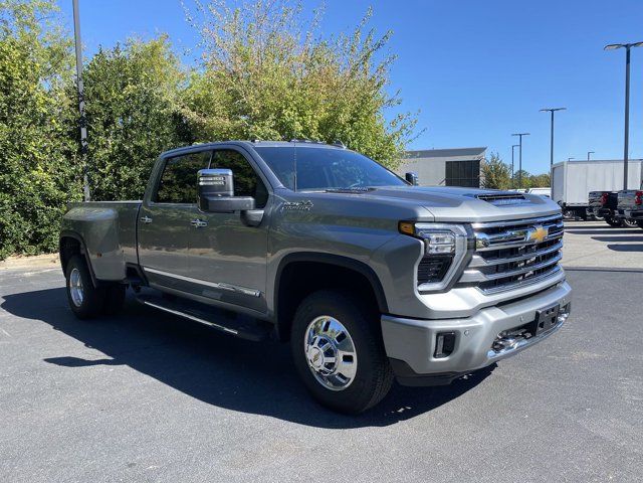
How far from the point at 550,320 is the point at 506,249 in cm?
70

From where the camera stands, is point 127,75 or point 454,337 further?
point 127,75

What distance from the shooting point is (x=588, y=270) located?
9805 millimetres

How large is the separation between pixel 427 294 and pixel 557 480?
119 cm

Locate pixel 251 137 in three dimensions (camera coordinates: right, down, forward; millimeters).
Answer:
(-1815, -2703, 13547)

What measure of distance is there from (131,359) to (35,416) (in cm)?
128

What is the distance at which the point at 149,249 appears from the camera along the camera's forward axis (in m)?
5.50

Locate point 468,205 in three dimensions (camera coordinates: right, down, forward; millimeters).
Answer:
(921, -223, 3260)

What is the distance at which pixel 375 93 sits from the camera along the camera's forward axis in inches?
608

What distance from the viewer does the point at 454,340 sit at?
3064mm

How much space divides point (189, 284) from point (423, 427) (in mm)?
2584

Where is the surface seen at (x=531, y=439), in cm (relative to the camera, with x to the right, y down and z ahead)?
(132, 124, 326)

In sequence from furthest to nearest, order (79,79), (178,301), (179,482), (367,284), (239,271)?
(79,79) → (178,301) → (239,271) → (367,284) → (179,482)

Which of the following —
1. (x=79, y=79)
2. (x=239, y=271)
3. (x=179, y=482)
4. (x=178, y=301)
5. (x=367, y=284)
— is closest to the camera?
(x=179, y=482)

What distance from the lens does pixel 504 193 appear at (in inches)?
148

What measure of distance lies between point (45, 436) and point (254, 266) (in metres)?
1.82

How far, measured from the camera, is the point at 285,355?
16.8 ft

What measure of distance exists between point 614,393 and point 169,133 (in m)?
13.3

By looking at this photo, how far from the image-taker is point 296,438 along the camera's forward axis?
3344mm

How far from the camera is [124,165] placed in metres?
14.0

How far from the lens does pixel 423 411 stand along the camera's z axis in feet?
12.3

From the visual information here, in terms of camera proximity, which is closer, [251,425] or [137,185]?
[251,425]

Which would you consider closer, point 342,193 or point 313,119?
point 342,193
